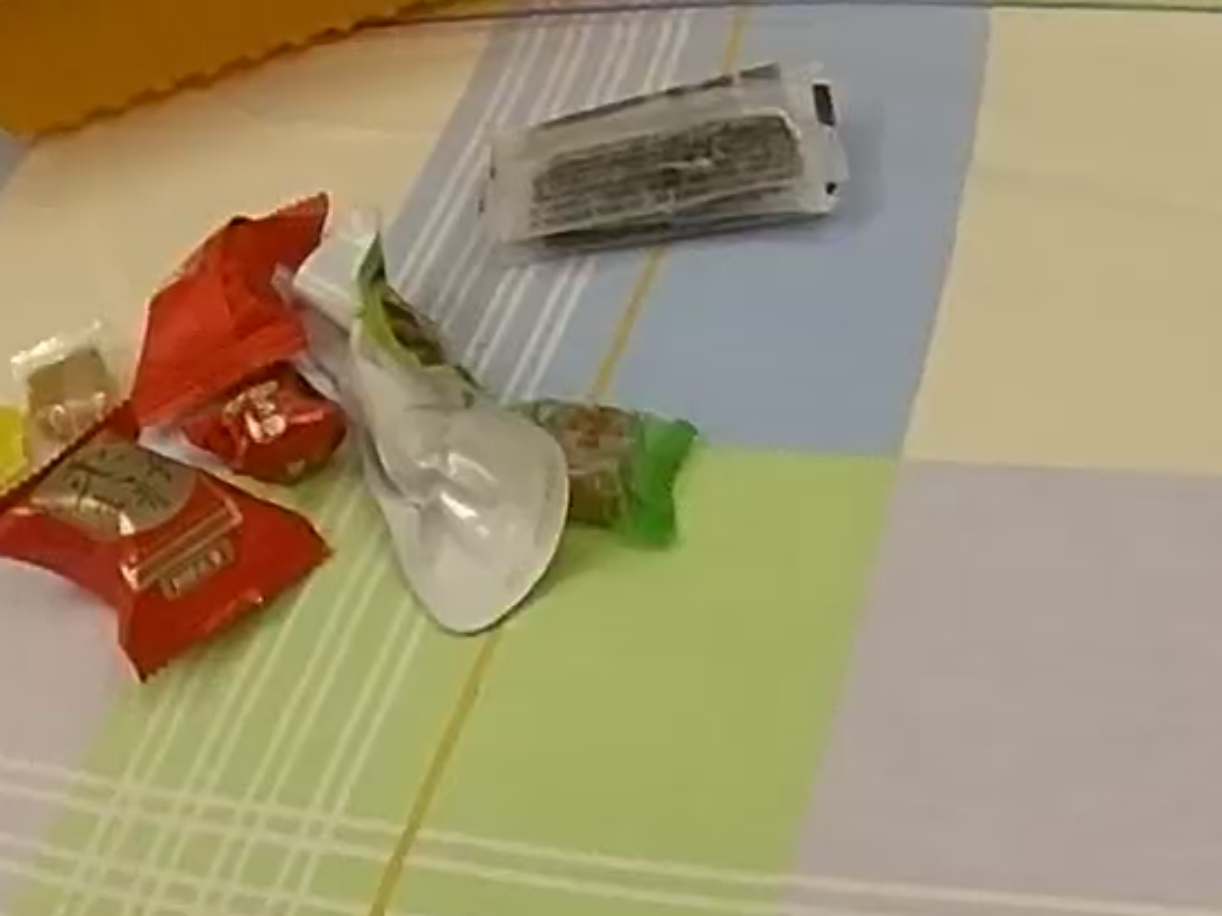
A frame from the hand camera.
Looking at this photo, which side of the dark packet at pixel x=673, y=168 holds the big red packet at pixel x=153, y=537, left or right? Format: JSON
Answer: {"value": "left"}
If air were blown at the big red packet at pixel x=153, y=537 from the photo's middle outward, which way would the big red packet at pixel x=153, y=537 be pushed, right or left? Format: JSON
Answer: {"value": "left"}
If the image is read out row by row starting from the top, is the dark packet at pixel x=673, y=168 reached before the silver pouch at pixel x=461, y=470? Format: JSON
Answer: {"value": "yes"}
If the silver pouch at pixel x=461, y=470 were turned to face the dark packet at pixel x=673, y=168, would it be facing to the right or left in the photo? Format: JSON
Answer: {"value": "right"}
